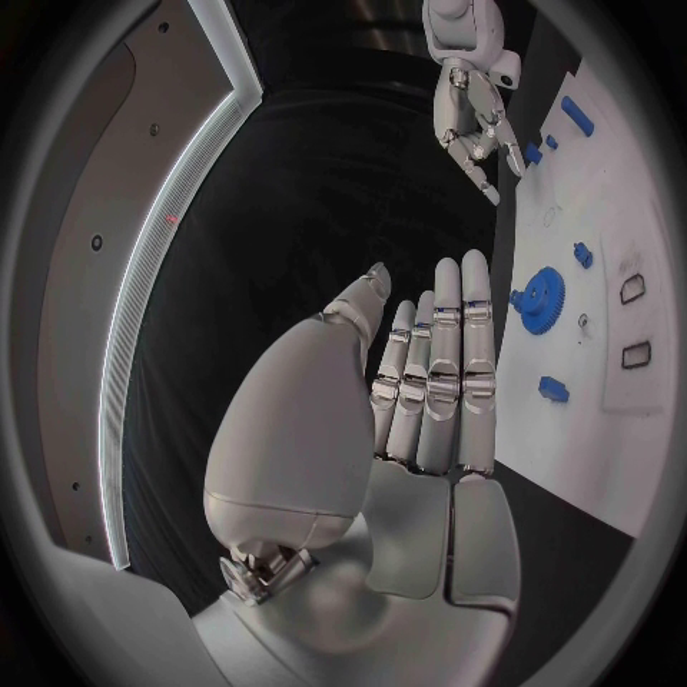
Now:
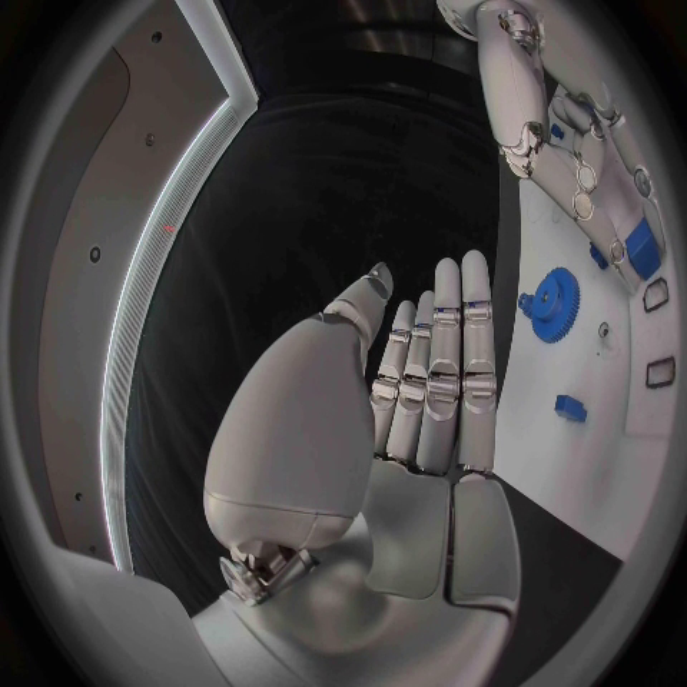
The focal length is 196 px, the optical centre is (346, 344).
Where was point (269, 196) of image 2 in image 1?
[273, 191]
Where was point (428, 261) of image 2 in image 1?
[426, 261]
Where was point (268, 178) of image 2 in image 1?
[271, 173]
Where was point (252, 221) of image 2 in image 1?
[255, 215]
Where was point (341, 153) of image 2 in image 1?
[344, 152]
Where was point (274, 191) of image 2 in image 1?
[277, 186]
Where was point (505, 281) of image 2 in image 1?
[499, 279]
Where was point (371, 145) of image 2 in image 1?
[374, 145]
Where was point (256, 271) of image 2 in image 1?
[259, 264]
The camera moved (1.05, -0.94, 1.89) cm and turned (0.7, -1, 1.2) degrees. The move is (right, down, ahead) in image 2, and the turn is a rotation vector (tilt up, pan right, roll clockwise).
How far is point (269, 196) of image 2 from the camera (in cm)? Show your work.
Match in image 1: (273, 191)
Lens distortion: too large to triangulate
Estimated depth ≈ 69.0 cm
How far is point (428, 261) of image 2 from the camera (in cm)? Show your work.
Match in image 1: (426, 261)
Lens distortion: too large to triangulate
Estimated depth ≈ 55.3 cm
